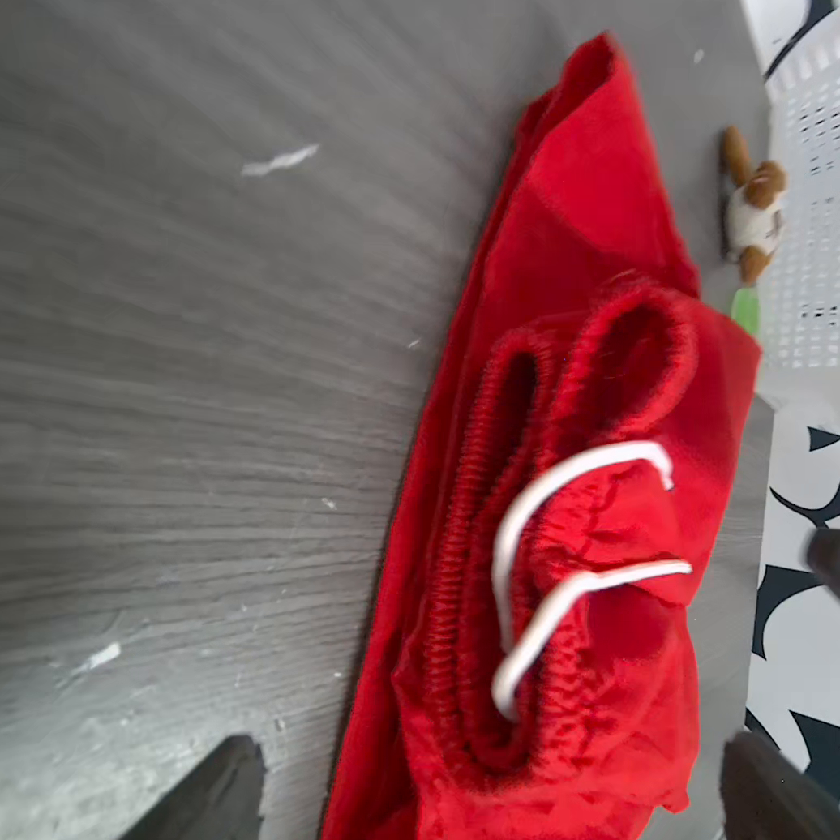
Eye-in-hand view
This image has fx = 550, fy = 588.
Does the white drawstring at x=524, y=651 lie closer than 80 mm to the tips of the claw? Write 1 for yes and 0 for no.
1
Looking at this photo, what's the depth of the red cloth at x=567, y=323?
180 mm or so.
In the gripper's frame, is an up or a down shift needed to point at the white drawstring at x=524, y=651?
For pointing at the white drawstring at x=524, y=651, the required vertical shift in the tool frame is down.
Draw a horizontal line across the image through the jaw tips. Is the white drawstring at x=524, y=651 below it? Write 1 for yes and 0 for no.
0.
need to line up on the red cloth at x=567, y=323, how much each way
31 mm right and 45 mm up, then it's aligned.
